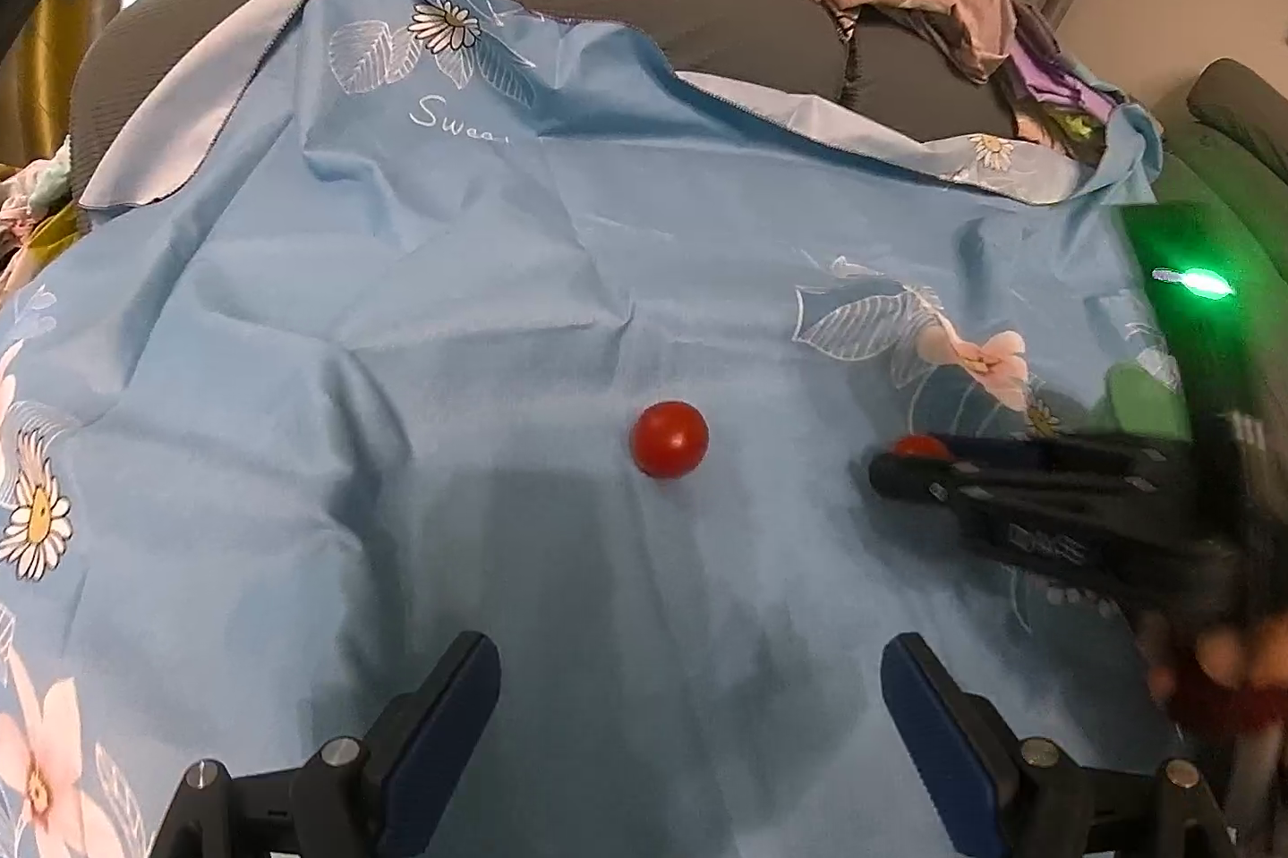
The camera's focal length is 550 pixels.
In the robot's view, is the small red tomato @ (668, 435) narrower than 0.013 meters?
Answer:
No
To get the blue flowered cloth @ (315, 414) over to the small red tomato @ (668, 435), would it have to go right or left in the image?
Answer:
right
